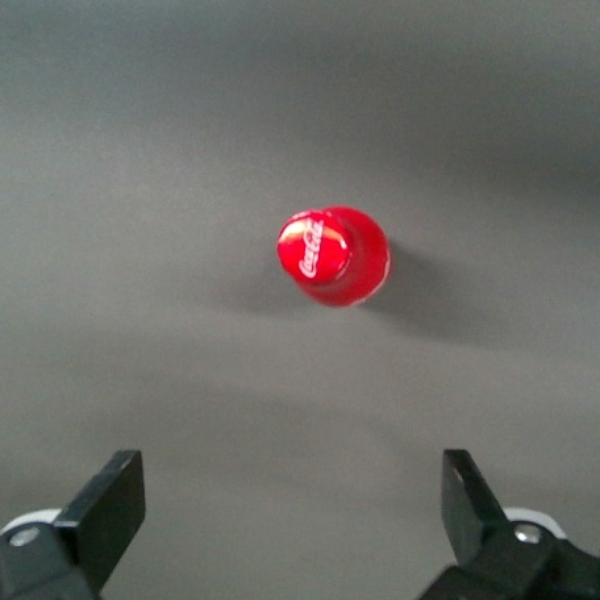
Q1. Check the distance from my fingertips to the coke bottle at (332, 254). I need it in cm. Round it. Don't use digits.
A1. seven centimetres

